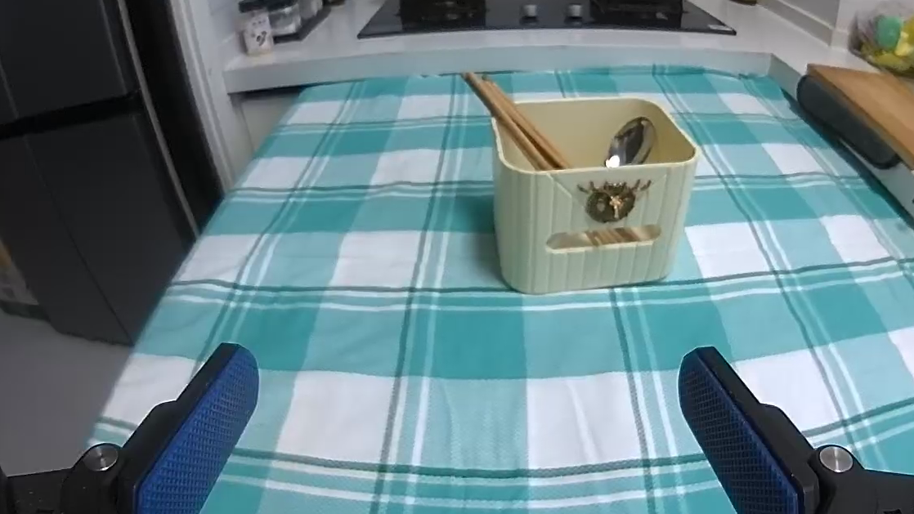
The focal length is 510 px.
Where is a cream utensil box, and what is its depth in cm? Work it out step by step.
Location: (593, 223)
Edges: (495, 198), (690, 191)
Size in pixels = √((690 − 495)² + (198 − 191)²) = 195 px
Real size ≈ 15.5 cm
Distance from the camera = focal length × real size / size in pixels = 510 × 15.5 / 195 = 40.5 cm
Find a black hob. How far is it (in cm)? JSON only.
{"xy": [444, 6], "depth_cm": 99.3}
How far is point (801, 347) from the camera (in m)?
0.343
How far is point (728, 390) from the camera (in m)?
0.086
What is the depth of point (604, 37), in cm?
84.2
